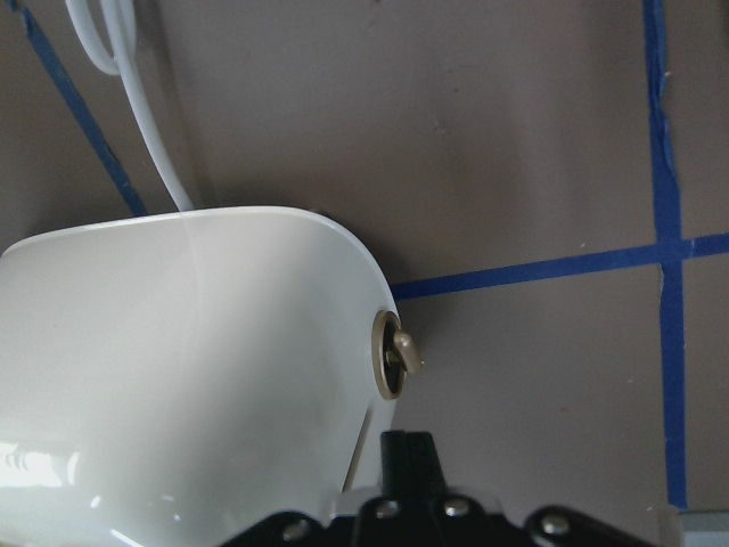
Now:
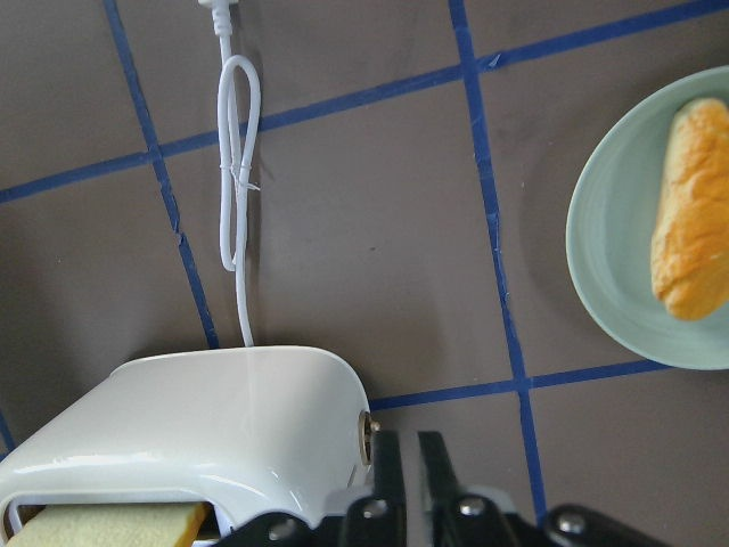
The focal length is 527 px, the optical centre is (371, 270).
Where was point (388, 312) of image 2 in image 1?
[421, 134]
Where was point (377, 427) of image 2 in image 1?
[406, 343]
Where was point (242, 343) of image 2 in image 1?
[173, 205]
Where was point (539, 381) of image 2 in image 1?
[706, 245]
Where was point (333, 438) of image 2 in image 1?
[320, 387]
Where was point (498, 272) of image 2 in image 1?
[654, 29]
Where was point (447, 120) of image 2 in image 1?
out of view
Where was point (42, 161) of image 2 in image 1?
out of view
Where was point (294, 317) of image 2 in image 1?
[252, 154]
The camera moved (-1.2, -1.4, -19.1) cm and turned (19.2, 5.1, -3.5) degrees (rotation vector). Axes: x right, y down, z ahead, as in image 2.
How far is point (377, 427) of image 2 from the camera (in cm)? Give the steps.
In image 1: (406, 343)
Lens distortion: small
Without the rotation = (406, 343) rotated by (-19.2, -5.1, 3.5) degrees = (349, 540)
Disparity in y = 540 - 427 = 113 px
Pixels from centre = 540 - 270 = 270 px
Depth = (focal length × move down - pixels from centre × move ahead) / disparity = (527 × (-1.4) - 270 × (-19.1)) / 113 = (-737.8 - (-5157)) / 113 = 4419.2 / 113 = 39.1 cm
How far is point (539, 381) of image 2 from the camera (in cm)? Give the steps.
In image 1: (706, 245)
Lens distortion: small
Without the rotation = (706, 245) rotated by (-19.2, -5.1, 3.5) degrees = (652, 442)
Disparity in x = 652 - 539 = 113 px
Pixels from centre = 652 - 371 = 281 px
Depth = (focal length × move right - pixels from centre × move ahead) / disparity = (527 × (-1.2) - 281 × (-19.1)) / 113 = (-632.4 - (-5367.1)) / 113 = 4734.7 / 113 = 41.9 cm
